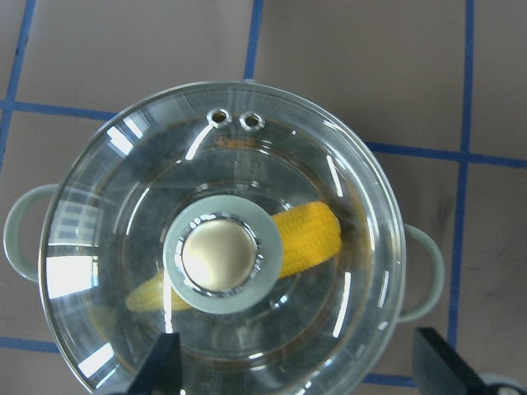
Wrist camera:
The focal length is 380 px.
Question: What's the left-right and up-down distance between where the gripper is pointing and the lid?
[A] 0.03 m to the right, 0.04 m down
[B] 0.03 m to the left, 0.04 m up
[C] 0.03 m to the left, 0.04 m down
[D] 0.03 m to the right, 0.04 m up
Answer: [B]

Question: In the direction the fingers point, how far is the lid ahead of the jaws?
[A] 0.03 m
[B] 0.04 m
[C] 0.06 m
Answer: [B]

